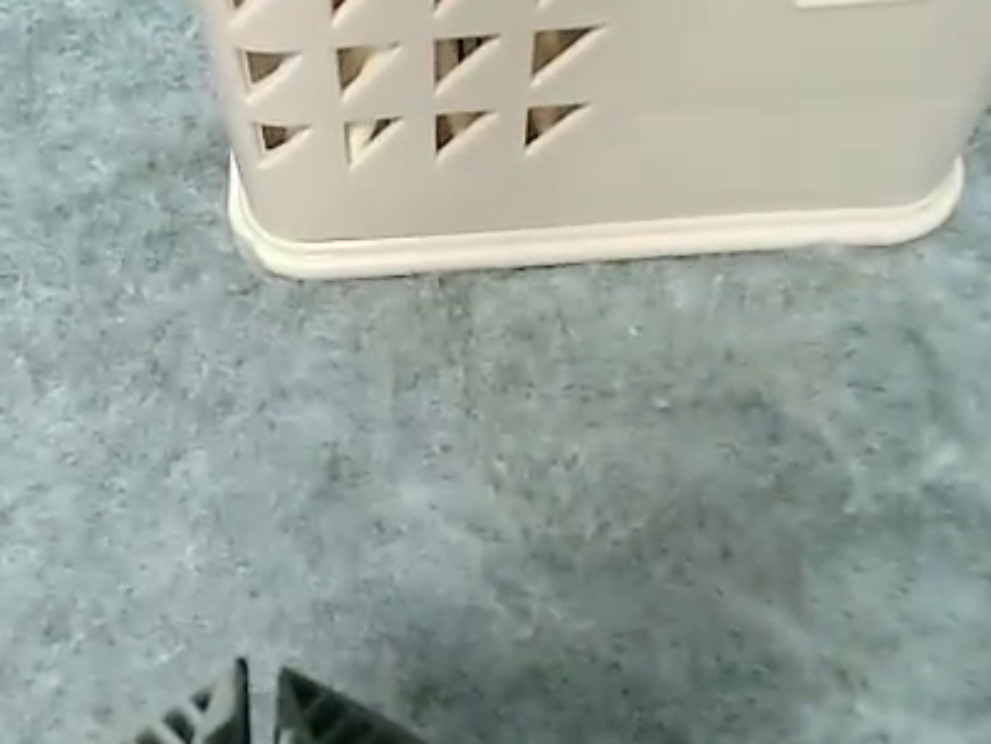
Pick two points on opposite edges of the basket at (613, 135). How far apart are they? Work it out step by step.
Real size ≈ 12.6 cm
Opposite edges: (219, 95), (989, 95)
Size in the image = 989 - 219 = 770 px
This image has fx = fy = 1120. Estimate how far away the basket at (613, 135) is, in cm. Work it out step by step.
Distance from the camera = focal length * real size / size in the image = 1120 * 12.6 / 770 = 18.3 cm
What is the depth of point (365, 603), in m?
0.185
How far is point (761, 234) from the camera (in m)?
0.208
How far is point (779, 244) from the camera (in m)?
0.207
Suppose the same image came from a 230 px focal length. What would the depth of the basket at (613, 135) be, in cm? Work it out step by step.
Distance from the camera = focal length * real size / size in the image = 230 * 12.6 / 770 = 3.8 cm
